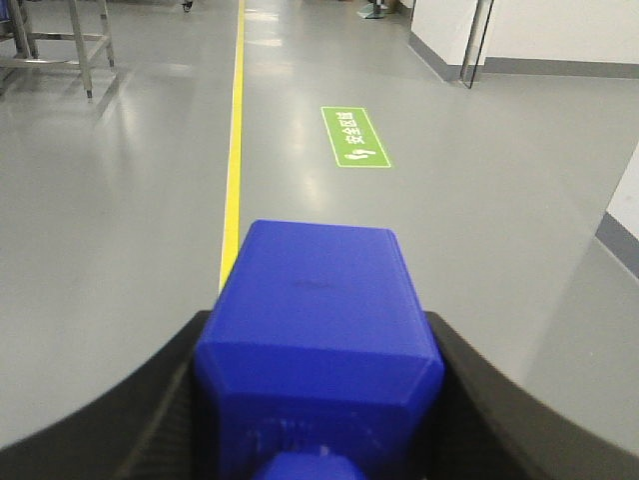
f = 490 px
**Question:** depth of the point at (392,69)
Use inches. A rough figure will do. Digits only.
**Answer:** 146

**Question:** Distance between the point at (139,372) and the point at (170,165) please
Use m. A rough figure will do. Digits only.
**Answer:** 2.26

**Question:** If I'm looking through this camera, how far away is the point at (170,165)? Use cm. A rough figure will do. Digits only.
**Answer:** 224

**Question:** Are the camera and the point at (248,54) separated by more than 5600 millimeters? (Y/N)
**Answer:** N

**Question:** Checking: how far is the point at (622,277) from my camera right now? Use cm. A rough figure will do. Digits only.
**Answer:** 182

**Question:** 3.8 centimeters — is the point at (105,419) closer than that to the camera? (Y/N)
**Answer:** N

